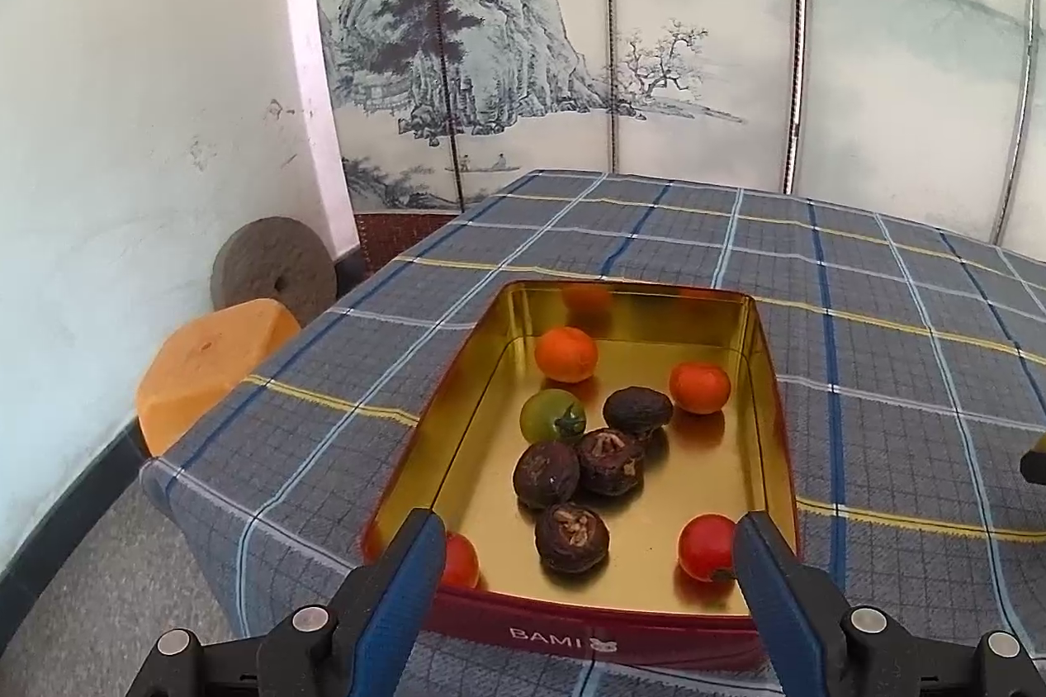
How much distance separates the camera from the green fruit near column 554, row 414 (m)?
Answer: approximately 0.273m
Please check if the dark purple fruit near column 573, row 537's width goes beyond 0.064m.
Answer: no
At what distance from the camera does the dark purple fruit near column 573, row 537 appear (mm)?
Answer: approximately 222mm
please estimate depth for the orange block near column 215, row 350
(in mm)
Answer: approximately 703mm
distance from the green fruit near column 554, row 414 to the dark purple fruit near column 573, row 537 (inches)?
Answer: approximately 2.9in
